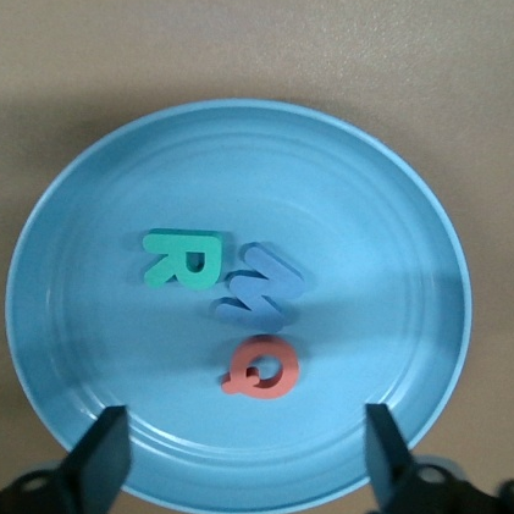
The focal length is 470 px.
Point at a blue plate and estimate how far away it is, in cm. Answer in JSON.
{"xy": [68, 353], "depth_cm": 21.6}
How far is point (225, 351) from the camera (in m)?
0.226
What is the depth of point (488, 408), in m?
0.249
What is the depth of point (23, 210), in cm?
20.7
